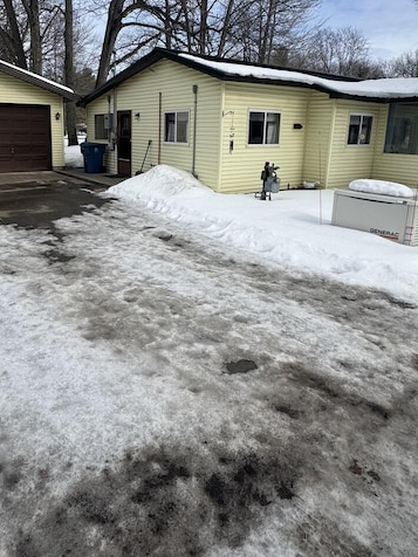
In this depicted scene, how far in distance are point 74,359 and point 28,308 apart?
1.11 meters

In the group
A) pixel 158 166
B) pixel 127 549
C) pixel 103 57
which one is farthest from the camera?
pixel 103 57

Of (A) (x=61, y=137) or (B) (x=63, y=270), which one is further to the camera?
(A) (x=61, y=137)

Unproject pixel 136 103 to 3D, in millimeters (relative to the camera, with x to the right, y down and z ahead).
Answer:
(-2373, -5722, 12501)

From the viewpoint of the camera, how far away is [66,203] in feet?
30.1

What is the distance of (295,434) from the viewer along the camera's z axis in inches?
109

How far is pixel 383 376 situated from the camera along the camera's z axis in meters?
3.45

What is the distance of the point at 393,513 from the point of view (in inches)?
91.3

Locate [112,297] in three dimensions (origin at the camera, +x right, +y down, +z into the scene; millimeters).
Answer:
(-1044, 176, 4421)

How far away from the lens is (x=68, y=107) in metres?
18.2

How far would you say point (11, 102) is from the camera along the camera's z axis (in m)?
13.1

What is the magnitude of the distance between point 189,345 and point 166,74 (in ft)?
31.9

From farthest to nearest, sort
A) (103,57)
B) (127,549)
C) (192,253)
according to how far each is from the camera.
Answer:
(103,57)
(192,253)
(127,549)

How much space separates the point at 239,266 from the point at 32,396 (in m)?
3.41

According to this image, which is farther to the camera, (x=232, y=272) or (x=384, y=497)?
(x=232, y=272)

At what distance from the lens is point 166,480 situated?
2.34 meters

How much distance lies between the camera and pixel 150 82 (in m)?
11.7

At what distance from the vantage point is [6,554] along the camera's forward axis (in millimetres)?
1910

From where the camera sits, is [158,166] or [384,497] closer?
[384,497]

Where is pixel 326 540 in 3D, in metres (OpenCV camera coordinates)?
(0.51, 1.15, 2.14)

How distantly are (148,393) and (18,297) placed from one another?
2.11m

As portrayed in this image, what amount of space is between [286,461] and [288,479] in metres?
0.13

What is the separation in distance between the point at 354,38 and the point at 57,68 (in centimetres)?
3293
